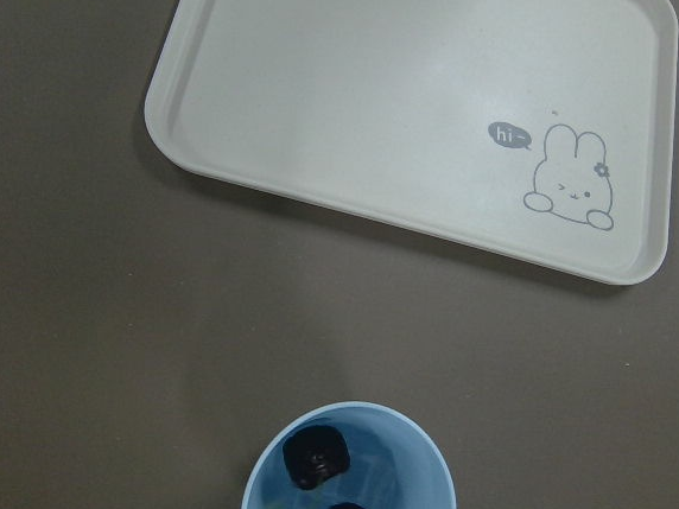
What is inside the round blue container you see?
Dark, shiny lumps
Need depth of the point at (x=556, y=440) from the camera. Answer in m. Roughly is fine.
0.29
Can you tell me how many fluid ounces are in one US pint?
16 fluid ounces
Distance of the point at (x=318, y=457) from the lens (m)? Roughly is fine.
0.24
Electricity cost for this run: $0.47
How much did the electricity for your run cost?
The electricity for this run cost $0.47.
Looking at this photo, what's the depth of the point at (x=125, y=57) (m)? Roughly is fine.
0.30
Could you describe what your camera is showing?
A pale tray with a winking bunny and a "hi" speech bubble sits on a grey-brown surface, with a round blue container holding dark lumps near the bottom edge.
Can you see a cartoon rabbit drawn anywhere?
Yes, there is a cartoon rabbit drawn on the tray.
